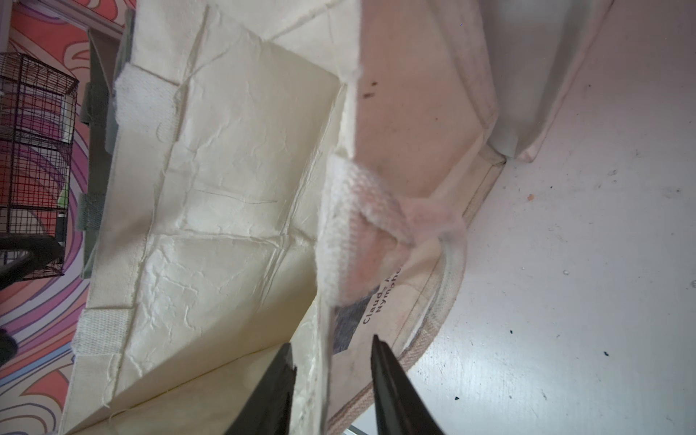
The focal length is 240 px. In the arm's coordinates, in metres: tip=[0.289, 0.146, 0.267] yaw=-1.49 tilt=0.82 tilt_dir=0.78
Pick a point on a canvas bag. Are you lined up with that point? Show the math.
Canvas bag: pixel (281, 104)
Where the gripper would land if it went straight down: (338, 356)
Offset right in the image ≈ -0.087 m
Offset up in the image ≈ 0.150 m
Image right, in the arm's axes = (cos(yaw), sin(yaw)) = (cos(-1.49), sin(-1.49)) = (0.081, -0.997)
Image up, in the arm's axes = (-sin(yaw), cos(yaw)) = (0.997, 0.081)
Move = offset right × image right + offset up × image up = -0.087 × (0.081, -0.997) + 0.150 × (0.997, 0.081) = (0.143, 0.099) m
New position = tip + move = (0.289, 0.146) + (0.143, 0.099) = (0.432, 0.245) m
Length of the move = √(0.143² + 0.099²) = 0.174 m
Lined up (within 0.02 m)? 0.174 ≥ 0.02, so no
